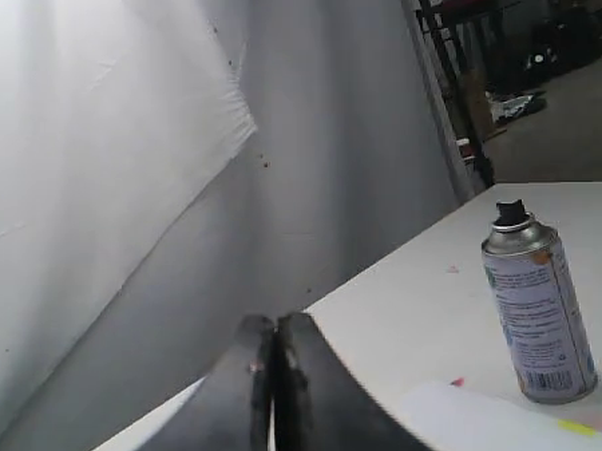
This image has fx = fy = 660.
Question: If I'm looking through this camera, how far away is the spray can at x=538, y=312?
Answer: 50.4 cm

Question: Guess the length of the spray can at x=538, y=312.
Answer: 16.5 cm

